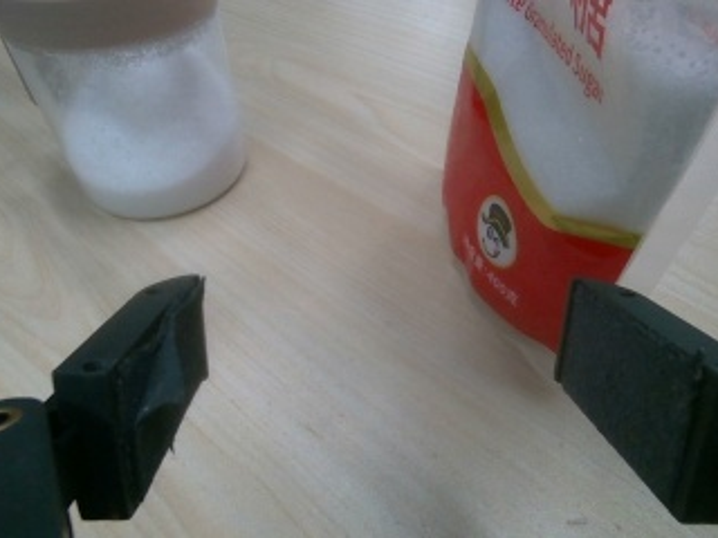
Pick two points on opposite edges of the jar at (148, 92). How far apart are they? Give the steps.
Actual size ≈ 7.1 cm
Endpoints: (45, 115), (228, 76)
Apparent size = √((228 - 45)² + (115 - 76)²) = 187 px
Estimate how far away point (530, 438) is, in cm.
14.5
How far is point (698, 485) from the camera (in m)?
0.07
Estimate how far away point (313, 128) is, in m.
0.26
